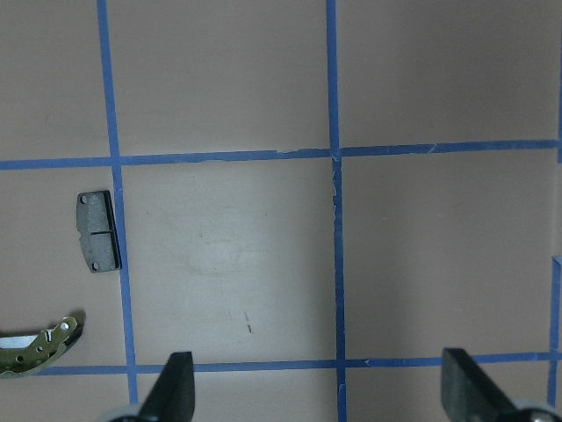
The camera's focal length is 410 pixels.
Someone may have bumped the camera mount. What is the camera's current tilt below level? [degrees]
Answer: 84
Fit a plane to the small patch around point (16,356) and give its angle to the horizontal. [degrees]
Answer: 27
